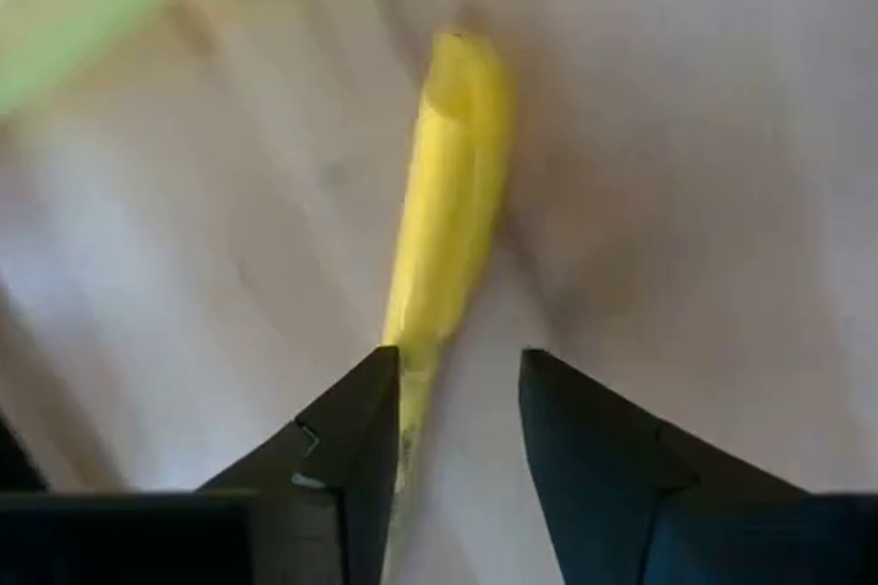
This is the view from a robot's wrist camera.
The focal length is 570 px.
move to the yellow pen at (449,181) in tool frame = Left by 0.003 m; up by 0.037 m; back by 0.001 m.
